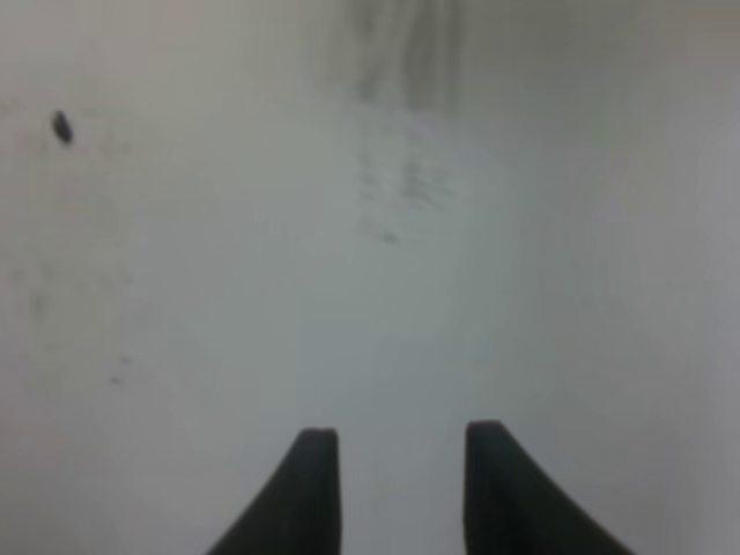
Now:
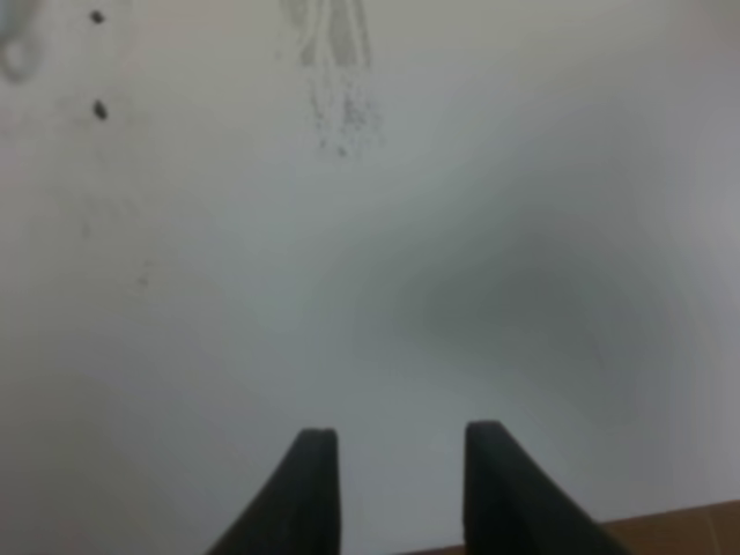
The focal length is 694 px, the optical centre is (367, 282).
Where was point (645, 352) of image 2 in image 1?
[684, 524]
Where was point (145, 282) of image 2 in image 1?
[130, 393]
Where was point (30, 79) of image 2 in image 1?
out of view
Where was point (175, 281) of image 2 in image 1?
[169, 395]
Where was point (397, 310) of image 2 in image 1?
[433, 456]
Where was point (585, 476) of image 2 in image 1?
out of view
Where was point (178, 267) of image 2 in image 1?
[174, 378]
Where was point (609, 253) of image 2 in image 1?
[678, 413]
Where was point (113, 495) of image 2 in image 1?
on the gripper
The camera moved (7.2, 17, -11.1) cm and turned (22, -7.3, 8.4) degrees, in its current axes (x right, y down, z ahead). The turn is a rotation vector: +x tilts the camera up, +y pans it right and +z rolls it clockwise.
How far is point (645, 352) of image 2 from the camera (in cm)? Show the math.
Match in image 1: (684, 524)
Lens distortion: small
Without the rotation = (684, 524) rotated by (-22, 7.3, -8.4) degrees = (966, 849)
Parallax in y = 849 - 352 = 497 px
Pixels from centre = 849 - 282 = 567 px
Depth = (focal length × move down - pixels from centre × move ahead) / parallax = (694 × 17 - 567 × (-11.1)) / 497 = (11798 - (-6293.7)) / 497 = 18091.7 / 497 = 36.4 cm
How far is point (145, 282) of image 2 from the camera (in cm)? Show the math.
Match in image 1: (130, 393)
Lens distortion: small
Without the rotation = (130, 393) rotated by (-22, 7.3, -8.4) degrees = (238, 723)
Parallax in y = 723 - 282 = 441 px
Pixels from centre = 723 - 282 = 441 px
Depth = (focal length × move down - pixels from centre × move ahead) / parallax = (694 × 17 - 441 × (-11.1)) / 441 = (11798 - (-4895.1)) / 441 = 16693.1 / 441 = 37.9 cm
